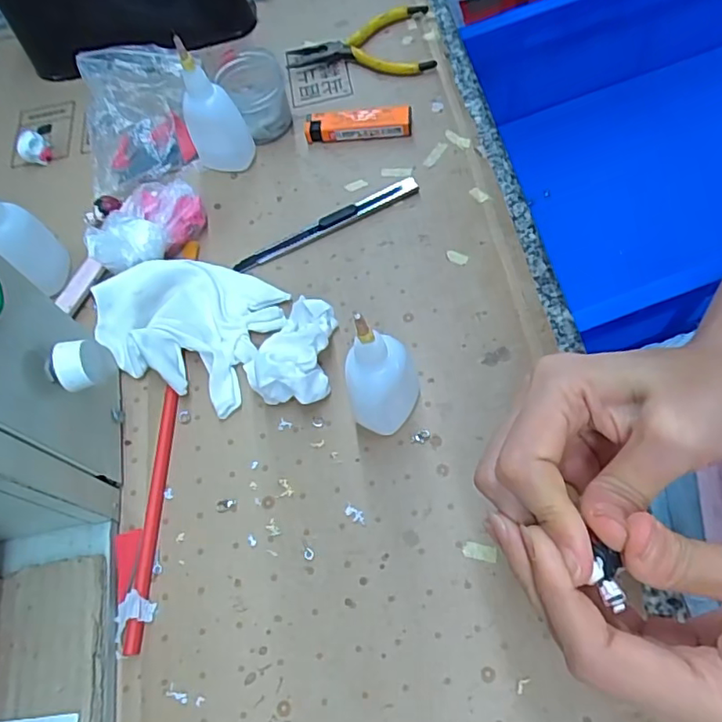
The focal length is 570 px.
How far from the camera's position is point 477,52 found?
66.5 cm

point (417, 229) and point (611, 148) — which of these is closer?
point (417, 229)

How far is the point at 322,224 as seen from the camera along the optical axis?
1.303 ft

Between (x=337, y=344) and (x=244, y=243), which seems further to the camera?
(x=244, y=243)

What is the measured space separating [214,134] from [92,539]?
28.7 cm

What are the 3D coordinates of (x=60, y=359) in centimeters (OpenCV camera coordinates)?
(-15.0, -0.1, 28.4)

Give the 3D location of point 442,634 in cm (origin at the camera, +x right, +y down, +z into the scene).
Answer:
(4.0, 13.5, 28.0)

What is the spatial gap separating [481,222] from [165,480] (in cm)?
26.2

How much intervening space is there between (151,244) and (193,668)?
0.262 m

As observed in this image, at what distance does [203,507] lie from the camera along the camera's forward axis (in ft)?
1.066

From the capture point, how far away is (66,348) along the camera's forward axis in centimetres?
28.6

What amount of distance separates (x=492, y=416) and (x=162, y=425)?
0.658 feet

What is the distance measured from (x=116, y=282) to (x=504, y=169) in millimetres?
286

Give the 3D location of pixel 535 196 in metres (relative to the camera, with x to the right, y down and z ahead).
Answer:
(0.268, -0.253, 0.873)

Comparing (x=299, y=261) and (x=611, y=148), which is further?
(x=611, y=148)

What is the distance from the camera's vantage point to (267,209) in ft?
1.379

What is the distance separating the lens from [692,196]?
90.6 cm

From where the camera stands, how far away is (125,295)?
374 mm

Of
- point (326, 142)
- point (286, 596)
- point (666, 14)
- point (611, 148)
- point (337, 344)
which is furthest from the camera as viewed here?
point (611, 148)

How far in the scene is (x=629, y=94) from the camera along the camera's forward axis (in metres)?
0.799

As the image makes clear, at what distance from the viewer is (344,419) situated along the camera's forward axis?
13.32 inches

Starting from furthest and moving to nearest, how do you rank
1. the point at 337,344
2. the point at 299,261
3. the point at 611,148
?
the point at 611,148 → the point at 299,261 → the point at 337,344

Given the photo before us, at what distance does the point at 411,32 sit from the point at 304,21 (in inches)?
3.90
